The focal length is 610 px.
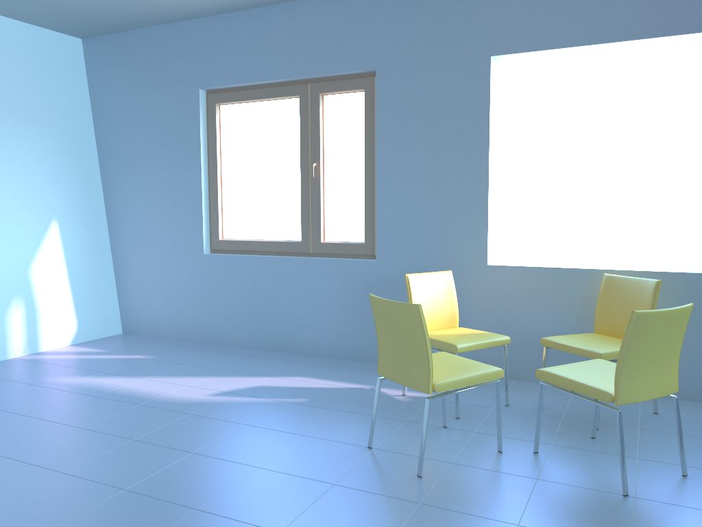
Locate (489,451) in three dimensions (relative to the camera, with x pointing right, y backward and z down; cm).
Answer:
(61, -268, 83)

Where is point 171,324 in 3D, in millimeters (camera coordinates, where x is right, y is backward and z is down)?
(-1476, -4985, 503)

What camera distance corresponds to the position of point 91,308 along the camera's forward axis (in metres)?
4.98

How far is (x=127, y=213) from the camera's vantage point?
200 inches

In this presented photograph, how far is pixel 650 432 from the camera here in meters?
2.90

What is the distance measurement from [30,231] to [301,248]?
2.05 m

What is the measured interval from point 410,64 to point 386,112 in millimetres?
334

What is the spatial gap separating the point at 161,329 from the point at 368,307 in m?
1.91

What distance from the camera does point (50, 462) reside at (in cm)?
259

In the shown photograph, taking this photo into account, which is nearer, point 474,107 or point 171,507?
point 171,507

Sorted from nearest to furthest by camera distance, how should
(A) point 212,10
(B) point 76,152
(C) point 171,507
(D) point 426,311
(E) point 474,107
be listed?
1. (C) point 171,507
2. (D) point 426,311
3. (E) point 474,107
4. (A) point 212,10
5. (B) point 76,152

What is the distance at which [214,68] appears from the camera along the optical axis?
457cm

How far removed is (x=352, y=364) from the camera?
4166 mm

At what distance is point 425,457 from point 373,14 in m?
2.81

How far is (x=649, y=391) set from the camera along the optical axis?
7.64ft

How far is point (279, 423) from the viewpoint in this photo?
3.04 m

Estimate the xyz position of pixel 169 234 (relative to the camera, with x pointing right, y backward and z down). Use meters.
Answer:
(-1.46, -4.91, -0.24)

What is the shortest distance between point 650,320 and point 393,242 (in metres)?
2.02

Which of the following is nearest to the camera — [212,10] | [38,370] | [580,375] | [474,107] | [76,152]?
[580,375]

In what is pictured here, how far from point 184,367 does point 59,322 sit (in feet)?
4.25

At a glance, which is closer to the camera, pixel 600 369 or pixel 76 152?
pixel 600 369

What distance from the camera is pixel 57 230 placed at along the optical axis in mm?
4764
